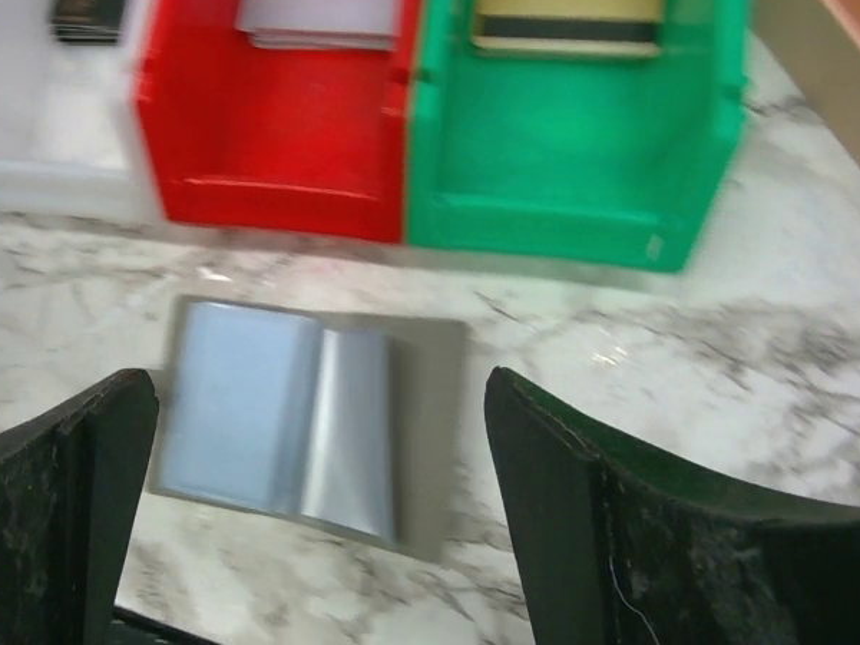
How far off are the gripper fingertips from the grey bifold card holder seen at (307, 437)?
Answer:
0.160 meters
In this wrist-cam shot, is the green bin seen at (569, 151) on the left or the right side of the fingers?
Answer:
right
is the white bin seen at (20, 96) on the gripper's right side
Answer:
no
